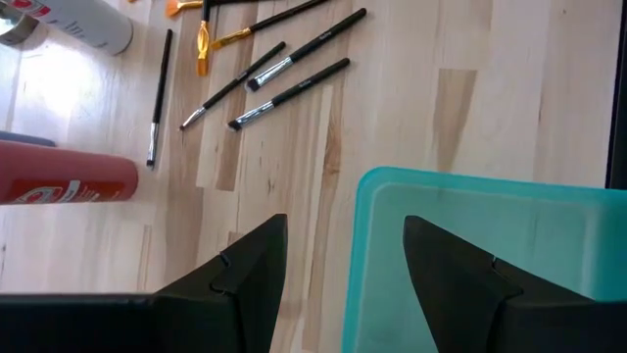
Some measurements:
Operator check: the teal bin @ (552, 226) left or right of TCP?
Going by the photo, right.
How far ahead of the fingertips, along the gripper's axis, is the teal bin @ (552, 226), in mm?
131 millimeters along the approach axis.
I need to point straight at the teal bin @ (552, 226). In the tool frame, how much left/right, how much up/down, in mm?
Move the gripper 182 millimeters right and 68 millimeters down.
